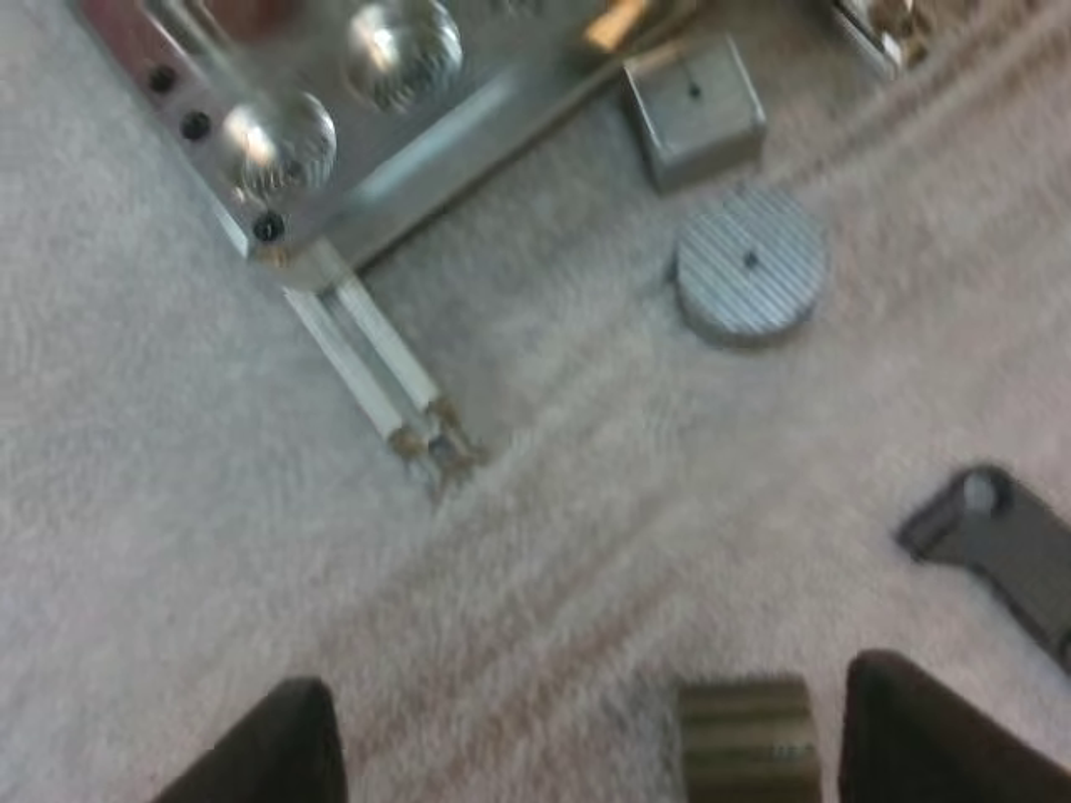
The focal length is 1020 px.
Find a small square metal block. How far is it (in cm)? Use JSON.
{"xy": [700, 116], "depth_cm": 35.5}
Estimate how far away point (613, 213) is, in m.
0.38
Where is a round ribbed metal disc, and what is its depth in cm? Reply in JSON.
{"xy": [753, 260], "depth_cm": 34.5}
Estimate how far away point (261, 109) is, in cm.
34.5
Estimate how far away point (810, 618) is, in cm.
34.6
